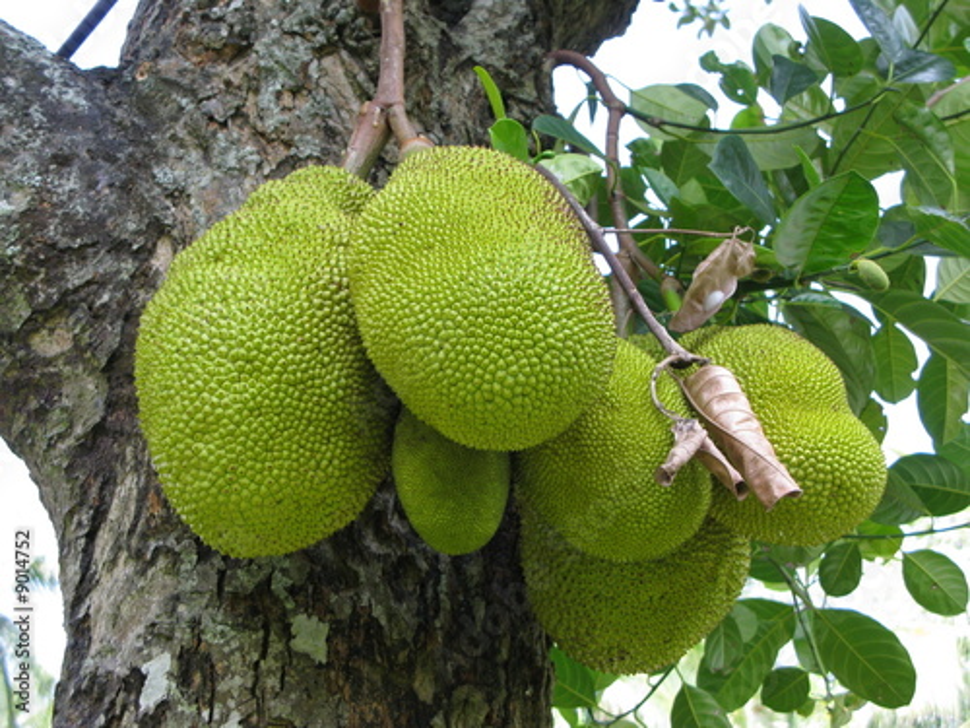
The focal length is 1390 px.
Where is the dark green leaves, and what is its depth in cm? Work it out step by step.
Position in the image: (864, 657)
Edge pixels: (815, 610), (910, 699)
Apparent span = sqrt((910 - 815)**2 + (699 - 610)**2) = 130 px
True span ~ 15.6 cm
Distance = focal length * true span / apparent span = 1390 * 15.6 / 130 = 166.8 cm
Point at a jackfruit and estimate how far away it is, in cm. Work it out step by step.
Position in the image: (264, 373)
Edge pixels: (253, 556), (276, 183)
Apparent span = sqrt((276 - 253)**2 + (556 - 183)**2) = 374 px
True span ~ 33.2 cm
Distance = focal length * true span / apparent span = 1390 * 33.2 / 374 = 123.4 cm
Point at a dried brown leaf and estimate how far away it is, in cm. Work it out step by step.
Position in the image: (740, 433)
Edge pixels: (699, 369), (780, 497)
Apparent span = sqrt((780 - 699)**2 + (497 - 369)**2) = 151 px
True span ~ 13.2 cm
Distance = focal length * true span / apparent span = 1390 * 13.2 / 151 = 121.5 cm
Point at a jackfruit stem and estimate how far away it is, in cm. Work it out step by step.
Position in the image: (623, 276)
Edge pixels: (540, 165), (687, 365)
Apparent span = sqrt((687 - 540)**2 + (365 - 165)**2) = 248 px
True span ~ 21.9 cm
Distance = focal length * true span / apparent span = 1390 * 21.9 / 248 = 122.7 cm
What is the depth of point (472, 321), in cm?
115.6
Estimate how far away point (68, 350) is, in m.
1.43
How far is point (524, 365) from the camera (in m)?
1.15
